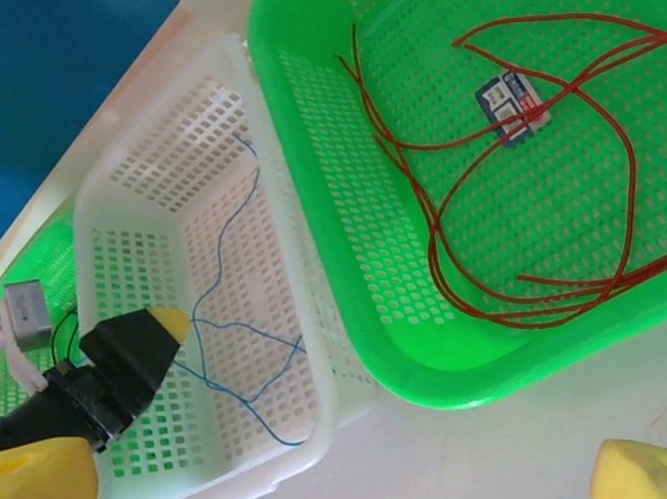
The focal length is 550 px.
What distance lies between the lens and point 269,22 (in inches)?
17.13

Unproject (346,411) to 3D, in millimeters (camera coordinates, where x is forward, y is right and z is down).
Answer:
(343, 9, 104)

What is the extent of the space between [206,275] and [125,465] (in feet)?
0.635

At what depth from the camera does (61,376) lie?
1.134ft

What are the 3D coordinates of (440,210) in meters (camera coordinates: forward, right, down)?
(0.388, 0.076, -0.027)

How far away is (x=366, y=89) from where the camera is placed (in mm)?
468

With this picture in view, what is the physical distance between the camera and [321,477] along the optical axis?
16.46 inches

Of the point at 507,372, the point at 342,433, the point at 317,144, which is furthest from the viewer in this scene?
the point at 342,433

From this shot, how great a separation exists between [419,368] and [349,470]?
16.2 cm

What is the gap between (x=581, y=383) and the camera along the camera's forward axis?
1.029 feet

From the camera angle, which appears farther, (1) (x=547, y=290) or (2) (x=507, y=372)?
(1) (x=547, y=290)

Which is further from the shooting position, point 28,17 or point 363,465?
point 28,17

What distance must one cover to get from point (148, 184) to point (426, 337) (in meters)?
0.362

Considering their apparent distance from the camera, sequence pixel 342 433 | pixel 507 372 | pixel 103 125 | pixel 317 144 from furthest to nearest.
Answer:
1. pixel 103 125
2. pixel 342 433
3. pixel 317 144
4. pixel 507 372

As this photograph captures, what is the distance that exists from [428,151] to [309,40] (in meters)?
0.141

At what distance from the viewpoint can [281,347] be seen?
0.467 m

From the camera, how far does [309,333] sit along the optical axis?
12.50 inches

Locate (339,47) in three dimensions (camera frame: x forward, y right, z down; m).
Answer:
(0.471, 0.006, -0.172)

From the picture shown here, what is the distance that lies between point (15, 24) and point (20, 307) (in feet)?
0.745

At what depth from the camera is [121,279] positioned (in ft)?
1.754

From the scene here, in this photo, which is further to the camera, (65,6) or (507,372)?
(65,6)

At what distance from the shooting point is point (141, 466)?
1.478 feet

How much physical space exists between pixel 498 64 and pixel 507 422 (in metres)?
0.236
